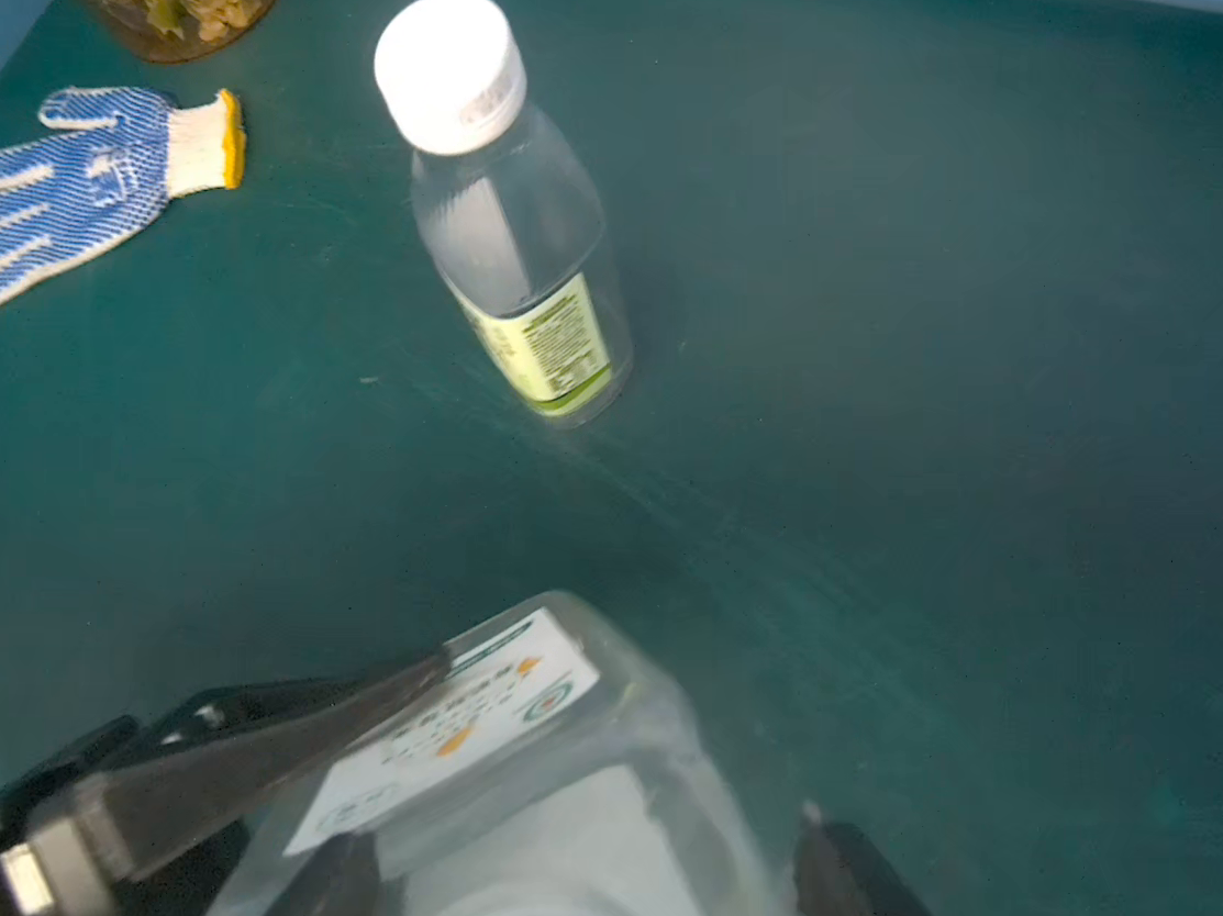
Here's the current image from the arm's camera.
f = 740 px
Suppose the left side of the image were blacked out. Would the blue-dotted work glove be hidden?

Yes

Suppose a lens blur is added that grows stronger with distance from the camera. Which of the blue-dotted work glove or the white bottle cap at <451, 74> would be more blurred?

The blue-dotted work glove

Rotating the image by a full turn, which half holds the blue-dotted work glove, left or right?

Left

